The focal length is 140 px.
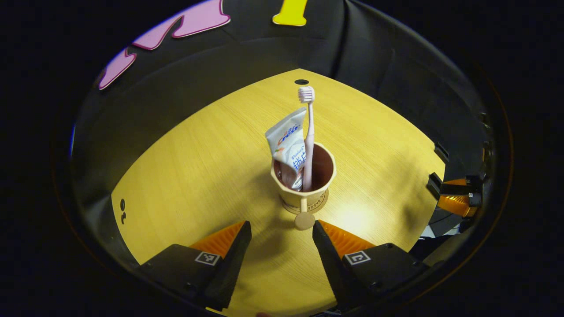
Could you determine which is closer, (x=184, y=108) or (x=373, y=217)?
(x=373, y=217)

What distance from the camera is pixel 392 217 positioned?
197 mm

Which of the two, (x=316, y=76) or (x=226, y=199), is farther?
(x=316, y=76)

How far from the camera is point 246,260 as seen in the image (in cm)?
18.7

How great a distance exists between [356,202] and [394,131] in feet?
0.93

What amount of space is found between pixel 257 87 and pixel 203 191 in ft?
1.43

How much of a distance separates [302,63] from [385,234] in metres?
0.73

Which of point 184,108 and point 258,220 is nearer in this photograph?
point 258,220

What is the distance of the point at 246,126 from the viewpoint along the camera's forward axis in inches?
13.65

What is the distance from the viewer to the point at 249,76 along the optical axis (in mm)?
401

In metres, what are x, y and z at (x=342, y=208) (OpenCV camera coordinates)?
(0.111, 0.094, 0.225)

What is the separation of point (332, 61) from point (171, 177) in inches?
35.99

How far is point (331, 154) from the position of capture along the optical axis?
16.4 centimetres

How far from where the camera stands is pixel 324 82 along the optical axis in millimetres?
456

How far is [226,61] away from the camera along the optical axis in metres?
0.29

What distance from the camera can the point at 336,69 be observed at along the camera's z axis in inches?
24.03

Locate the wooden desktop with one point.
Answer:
(211, 167)

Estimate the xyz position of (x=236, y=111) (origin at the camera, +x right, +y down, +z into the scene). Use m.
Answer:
(-0.132, -0.172, 0.383)
